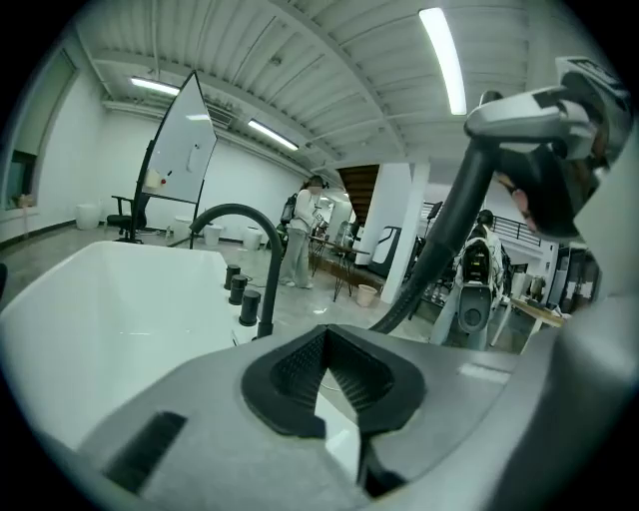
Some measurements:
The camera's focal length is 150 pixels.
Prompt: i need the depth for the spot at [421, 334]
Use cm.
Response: 160.9 centimetres from the camera.

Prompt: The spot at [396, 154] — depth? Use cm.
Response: Roughly 245.0 centimetres from the viewpoint.

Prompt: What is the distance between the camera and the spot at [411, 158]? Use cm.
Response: Looks like 229.3 centimetres.

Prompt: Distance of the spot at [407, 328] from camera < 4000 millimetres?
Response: Yes

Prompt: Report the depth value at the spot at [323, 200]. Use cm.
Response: Depth: 578.0 centimetres.

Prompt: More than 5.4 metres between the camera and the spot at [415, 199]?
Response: No

